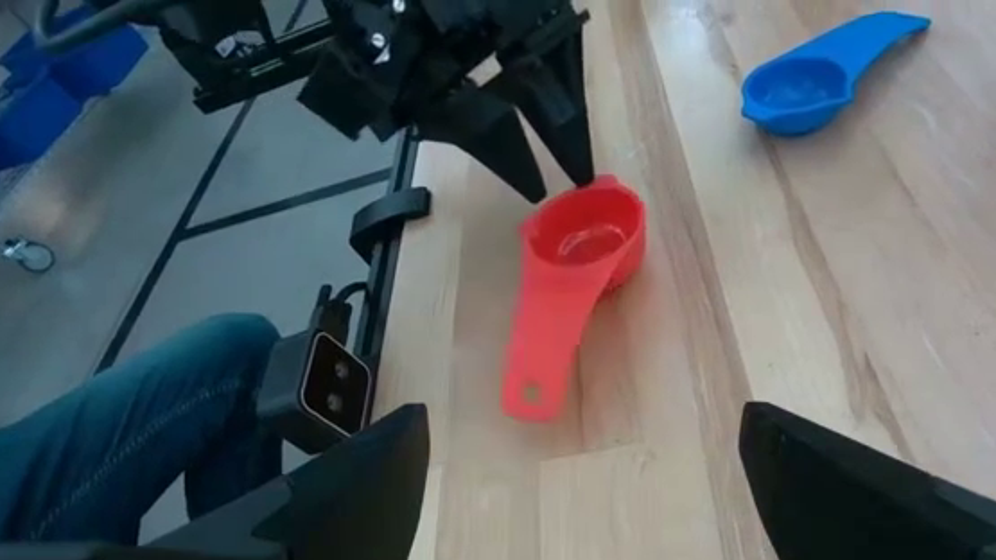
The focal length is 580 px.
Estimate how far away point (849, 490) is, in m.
0.075
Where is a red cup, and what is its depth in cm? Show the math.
Location: (585, 234)
Opposite edges: (502, 389), (616, 181)
Size in the image = √((616 − 502)² + (389 − 181)²) = 237 px
Actual size ≈ 11.6 cm
Depth = focal length × actual size / size in the image = 580 × 11.6 / 237 = 28.4 cm
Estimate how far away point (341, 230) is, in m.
1.721
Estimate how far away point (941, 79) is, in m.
0.299
